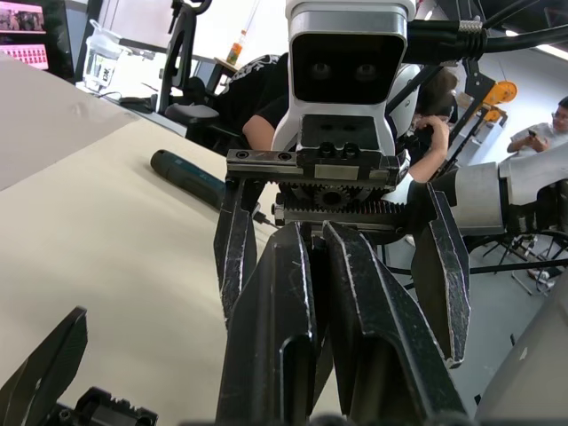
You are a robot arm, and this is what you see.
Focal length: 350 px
Behind pixel [354, 35], at a greater camera distance, sits pixel [92, 70], by 888 mm.
Comparing pixel [343, 101] with pixel [301, 288], the object at greater depth is pixel [343, 101].
The real-world distance between pixel [383, 203] and pixel [354, 35] is approximately 70 mm.
In camera coordinates, pixel [383, 203] has a depth of 154 mm.
The camera is separated from pixel [297, 139] by 148 mm.
